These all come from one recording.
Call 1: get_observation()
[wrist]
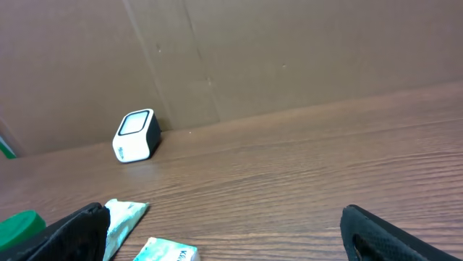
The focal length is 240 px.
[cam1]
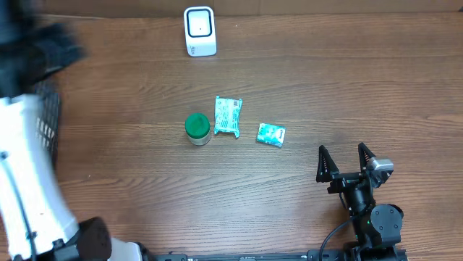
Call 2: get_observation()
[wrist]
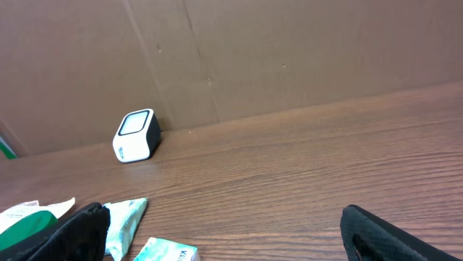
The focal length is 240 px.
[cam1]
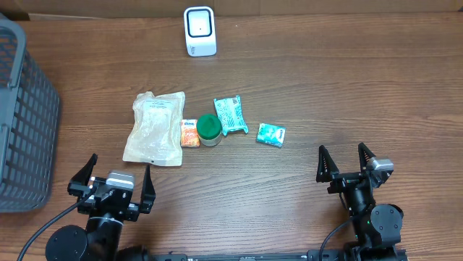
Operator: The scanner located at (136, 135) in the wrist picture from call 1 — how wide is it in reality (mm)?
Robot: approx. 124 mm
